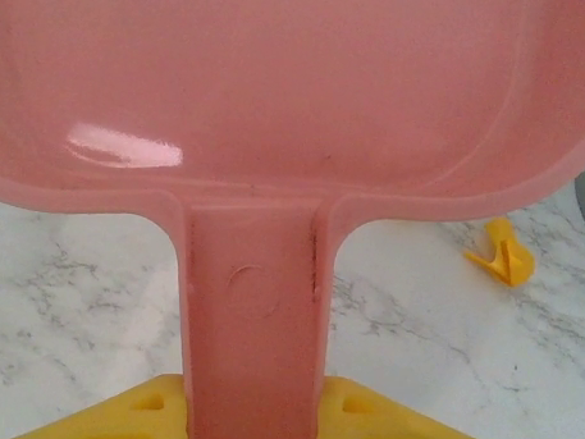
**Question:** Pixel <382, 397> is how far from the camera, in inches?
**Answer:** 3.4in

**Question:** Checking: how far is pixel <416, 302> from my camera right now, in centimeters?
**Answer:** 37.7cm

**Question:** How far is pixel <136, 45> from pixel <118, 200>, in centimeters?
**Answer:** 5.3cm

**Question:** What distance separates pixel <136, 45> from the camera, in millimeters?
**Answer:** 115mm

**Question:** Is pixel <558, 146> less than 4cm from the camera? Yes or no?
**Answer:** No

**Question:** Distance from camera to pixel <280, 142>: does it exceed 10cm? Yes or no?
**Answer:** Yes

